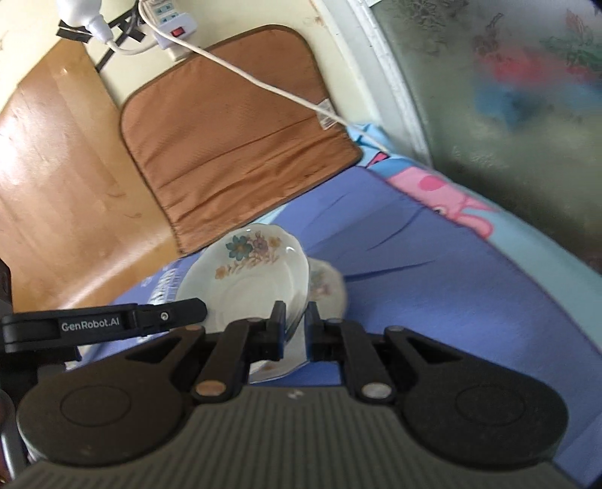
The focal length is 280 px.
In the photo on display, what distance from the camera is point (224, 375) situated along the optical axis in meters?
0.06

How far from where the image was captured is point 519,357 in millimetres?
105

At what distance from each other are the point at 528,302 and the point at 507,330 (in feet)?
0.08

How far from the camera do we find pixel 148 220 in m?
0.52

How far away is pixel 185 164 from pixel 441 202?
41.5 centimetres

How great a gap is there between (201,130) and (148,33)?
0.23 m

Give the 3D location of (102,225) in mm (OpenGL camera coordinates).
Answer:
(-403, 32, -496)

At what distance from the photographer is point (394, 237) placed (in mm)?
234

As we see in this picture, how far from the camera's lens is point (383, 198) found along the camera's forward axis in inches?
11.48

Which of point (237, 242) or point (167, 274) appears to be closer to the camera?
point (237, 242)

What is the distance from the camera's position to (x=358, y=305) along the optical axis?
0.650 ft

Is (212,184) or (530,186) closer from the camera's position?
(530,186)

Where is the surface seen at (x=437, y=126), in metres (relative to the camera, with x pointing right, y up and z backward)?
(0.252, 0.199, -0.413)

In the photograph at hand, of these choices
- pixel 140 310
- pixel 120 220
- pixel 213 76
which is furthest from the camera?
pixel 120 220

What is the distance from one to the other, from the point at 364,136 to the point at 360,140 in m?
0.02

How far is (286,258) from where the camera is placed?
6.91 inches

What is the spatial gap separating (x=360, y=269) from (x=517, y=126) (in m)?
0.27

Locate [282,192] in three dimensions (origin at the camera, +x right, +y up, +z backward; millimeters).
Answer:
(-15, 77, -453)

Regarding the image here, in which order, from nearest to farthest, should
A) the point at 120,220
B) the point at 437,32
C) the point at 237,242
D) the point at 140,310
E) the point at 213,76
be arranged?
the point at 140,310
the point at 237,242
the point at 437,32
the point at 213,76
the point at 120,220

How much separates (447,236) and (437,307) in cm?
6.8

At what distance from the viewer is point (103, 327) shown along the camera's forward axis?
0.12m

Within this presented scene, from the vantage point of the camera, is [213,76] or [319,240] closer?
[319,240]

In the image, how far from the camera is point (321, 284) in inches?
6.41
